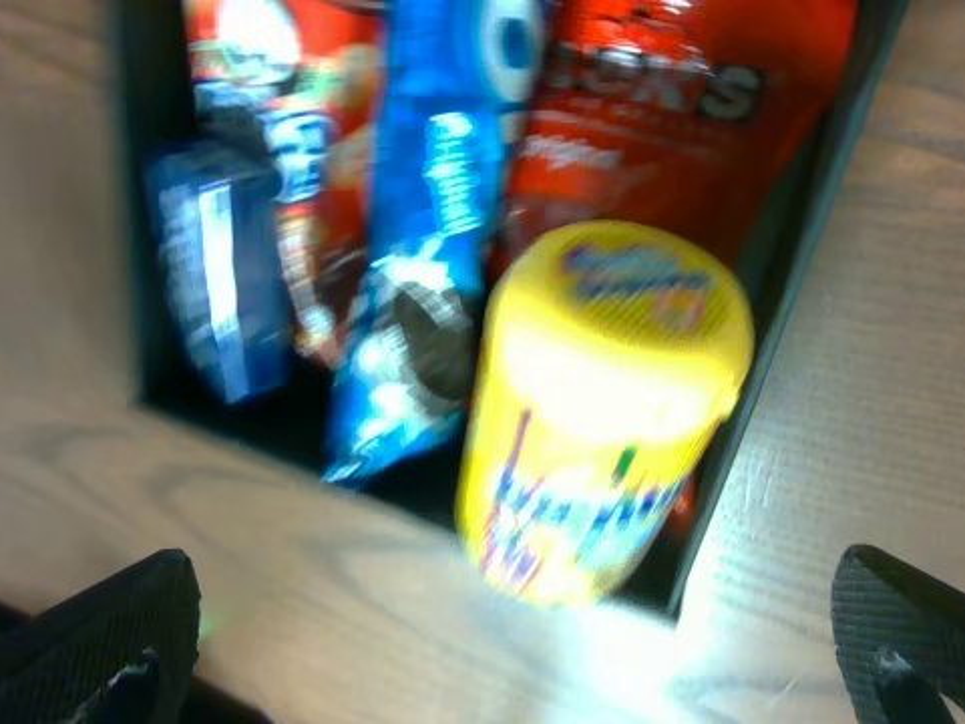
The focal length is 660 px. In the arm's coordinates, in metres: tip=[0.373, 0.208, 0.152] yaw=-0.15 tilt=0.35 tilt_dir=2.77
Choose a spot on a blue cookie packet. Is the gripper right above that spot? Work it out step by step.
Blue cookie packet: at (212, 190)
Where the gripper would land: (581, 455)
Offset right in the picture ≈ -0.116 m
Offset up in the picture ≈ 0.046 m
Picture right, in the arm's axes = (cos(yaw), sin(yaw)) = (cos(-0.15), sin(-0.15)) = (0.989, -0.149)
Picture up, in the arm's axes = (-sin(yaw), cos(yaw)) = (0.149, 0.989)
Move = offset right · picture right + offset up · picture up = -0.116 · (0.989, -0.149) + 0.046 · (0.149, 0.989) = (-0.108, 0.063) m
New position = tip + move = (0.373, 0.208) + (-0.108, 0.063) = (0.265, 0.271) m
Distance to move = √((-0.108)² + 0.063²) = 0.125 m
Lined up (within 0.02 m)? 0.125 ≥ 0.02, so no
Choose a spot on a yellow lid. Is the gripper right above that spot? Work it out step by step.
Yellow lid: at (618, 324)
Where the gripper would land: (581, 455)
Offset right in the picture ≈ 0.005 m
Offset up in the picture ≈ 0.028 m
Picture right, in the arm's axes = (cos(yaw), sin(yaw)) = (cos(-0.15), sin(-0.15)) = (0.989, -0.149)
Picture up, in the arm's axes = (-sin(yaw), cos(yaw)) = (0.149, 0.989)
Move = offset right · picture right + offset up · picture up = 0.005 · (0.989, -0.149) + 0.028 · (0.149, 0.989) = (0.009, 0.027) m
New position = tip + move = (0.373, 0.208) + (0.009, 0.027) = (0.382, 0.235) m
Distance to move = √(0.009² + 0.027²) = 0.028 m
Lined up (within 0.02 m)? 0.028 ≥ 0.02, so no
